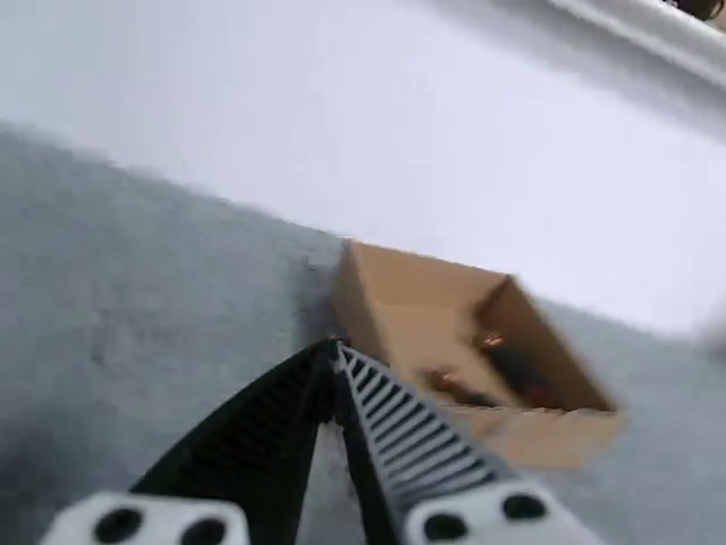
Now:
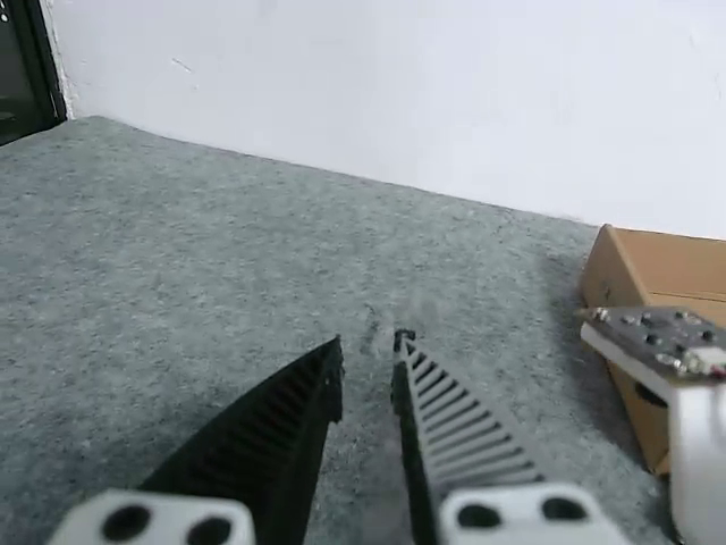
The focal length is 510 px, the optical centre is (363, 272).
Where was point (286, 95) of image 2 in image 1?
[33, 53]
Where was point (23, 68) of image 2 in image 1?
out of view
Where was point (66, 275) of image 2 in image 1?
out of view
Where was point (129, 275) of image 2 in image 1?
out of view
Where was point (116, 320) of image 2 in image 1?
out of view
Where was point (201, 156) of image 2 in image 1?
out of view
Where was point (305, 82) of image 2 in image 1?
[58, 42]
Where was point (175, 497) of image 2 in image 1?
on the gripper
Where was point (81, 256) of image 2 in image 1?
out of view
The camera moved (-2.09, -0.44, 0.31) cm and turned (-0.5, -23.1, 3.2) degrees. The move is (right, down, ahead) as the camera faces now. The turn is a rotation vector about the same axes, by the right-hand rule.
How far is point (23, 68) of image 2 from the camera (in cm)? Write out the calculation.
Match in image 1: out of view, so can't triangulate
Depth ≈ 49.3 cm
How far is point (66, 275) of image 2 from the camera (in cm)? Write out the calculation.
Match in image 1: out of view, so can't triangulate
Depth ≈ 33.2 cm
